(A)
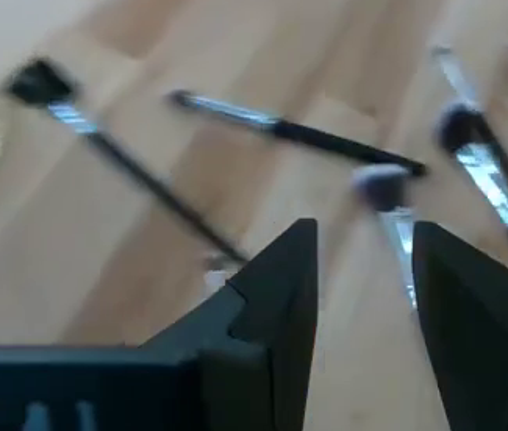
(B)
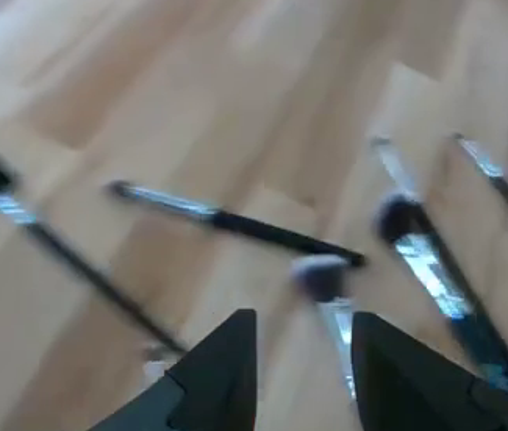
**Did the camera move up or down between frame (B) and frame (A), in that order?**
down

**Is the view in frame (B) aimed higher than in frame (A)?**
yes

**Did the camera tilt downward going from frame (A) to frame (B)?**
no

